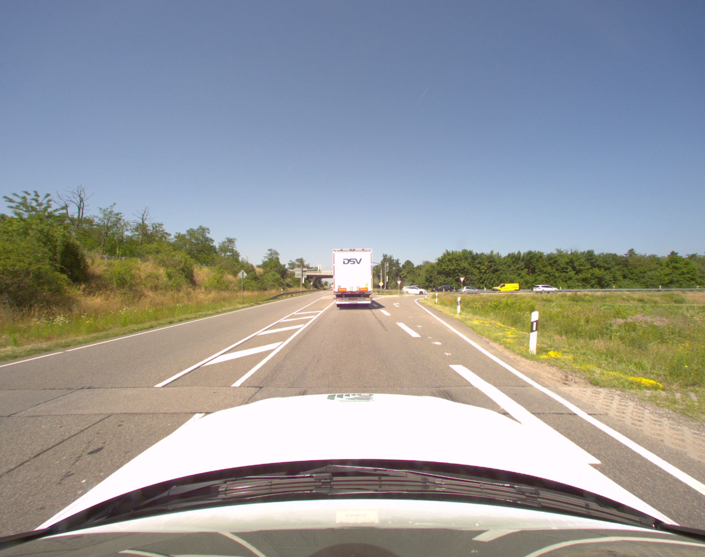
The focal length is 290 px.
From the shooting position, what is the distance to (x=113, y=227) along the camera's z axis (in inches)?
1381

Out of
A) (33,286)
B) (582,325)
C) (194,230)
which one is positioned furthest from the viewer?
(194,230)

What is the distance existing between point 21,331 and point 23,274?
9.82ft

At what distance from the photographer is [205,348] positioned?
7138mm

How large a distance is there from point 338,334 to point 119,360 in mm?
5484

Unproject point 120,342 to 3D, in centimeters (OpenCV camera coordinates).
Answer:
(-675, 185, 814)

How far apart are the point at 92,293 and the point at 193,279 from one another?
517 inches

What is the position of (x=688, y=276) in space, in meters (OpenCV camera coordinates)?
(79.54, -0.37, 69.40)

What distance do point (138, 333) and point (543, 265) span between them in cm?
8050

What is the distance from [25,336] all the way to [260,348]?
29.7 ft

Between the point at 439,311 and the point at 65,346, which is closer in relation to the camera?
the point at 65,346

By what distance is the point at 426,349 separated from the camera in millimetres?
6865

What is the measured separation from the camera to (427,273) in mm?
73222

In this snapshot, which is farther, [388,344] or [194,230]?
[194,230]

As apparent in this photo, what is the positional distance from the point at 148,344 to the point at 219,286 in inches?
867

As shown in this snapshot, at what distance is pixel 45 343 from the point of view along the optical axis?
26.8 ft

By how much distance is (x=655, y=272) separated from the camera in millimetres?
70331

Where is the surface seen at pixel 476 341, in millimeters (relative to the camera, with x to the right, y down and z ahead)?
(3357, 1701, 7777)

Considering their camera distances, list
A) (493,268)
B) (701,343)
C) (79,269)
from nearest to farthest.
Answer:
(701,343) < (79,269) < (493,268)

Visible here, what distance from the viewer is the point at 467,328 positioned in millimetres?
10208

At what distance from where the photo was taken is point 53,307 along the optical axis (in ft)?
43.4

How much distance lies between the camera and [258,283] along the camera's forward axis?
4468cm
